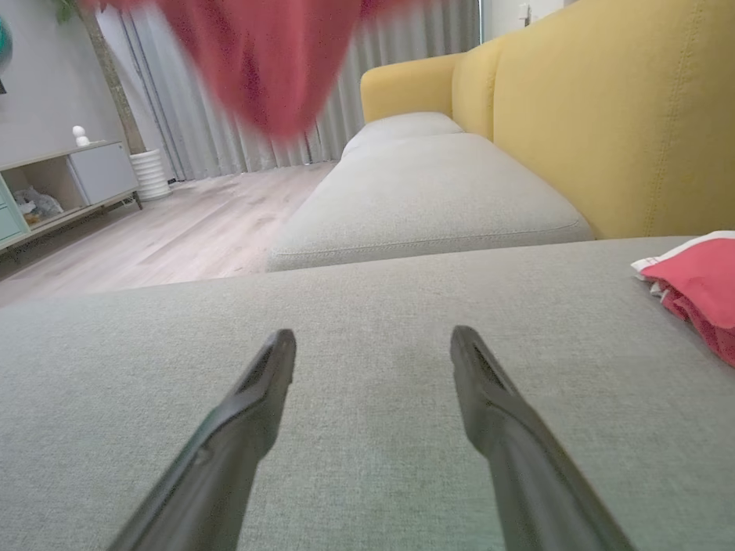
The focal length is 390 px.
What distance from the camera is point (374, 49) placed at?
10.844ft

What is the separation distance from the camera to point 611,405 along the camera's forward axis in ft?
0.70

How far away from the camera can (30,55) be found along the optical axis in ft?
8.17

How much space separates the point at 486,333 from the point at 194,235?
2.05 meters

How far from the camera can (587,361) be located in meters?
0.25

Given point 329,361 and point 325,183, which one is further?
point 325,183

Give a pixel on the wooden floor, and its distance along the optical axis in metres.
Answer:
[178, 232], 2.190 metres

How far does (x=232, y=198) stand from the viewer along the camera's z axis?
2769mm

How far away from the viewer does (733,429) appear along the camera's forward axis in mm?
189

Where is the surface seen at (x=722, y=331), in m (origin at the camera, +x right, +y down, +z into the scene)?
(0.215, 0.034, 0.226)

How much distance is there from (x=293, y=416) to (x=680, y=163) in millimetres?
579

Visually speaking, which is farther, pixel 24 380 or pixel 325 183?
pixel 325 183

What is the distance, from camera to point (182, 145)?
3.71m

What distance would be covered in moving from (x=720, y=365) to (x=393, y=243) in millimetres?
451

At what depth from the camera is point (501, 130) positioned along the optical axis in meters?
1.38

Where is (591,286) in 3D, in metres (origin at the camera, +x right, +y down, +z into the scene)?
(0.195, 0.009, 0.336)

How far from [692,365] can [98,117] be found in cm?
379.6

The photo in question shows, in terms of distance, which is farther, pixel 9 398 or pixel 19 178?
pixel 19 178
